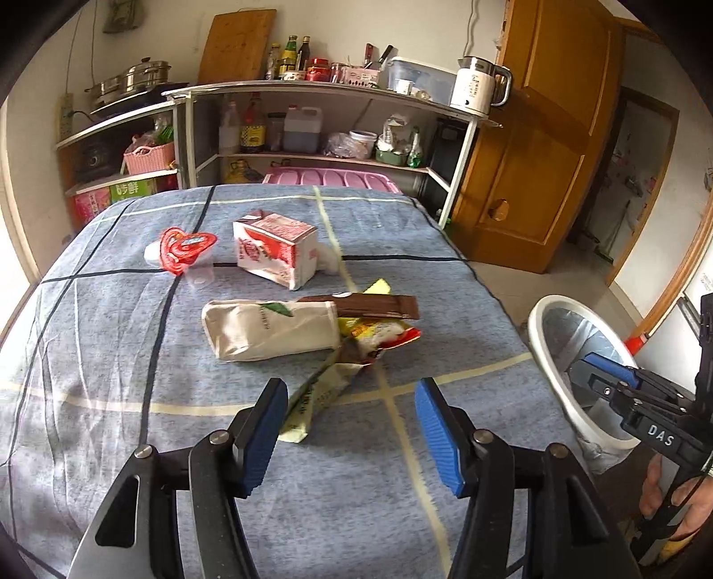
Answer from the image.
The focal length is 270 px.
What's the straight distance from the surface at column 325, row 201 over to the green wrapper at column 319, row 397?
312 millimeters
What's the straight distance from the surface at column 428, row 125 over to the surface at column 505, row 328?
1287 millimeters
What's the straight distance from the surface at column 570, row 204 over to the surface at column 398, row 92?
1128 millimeters
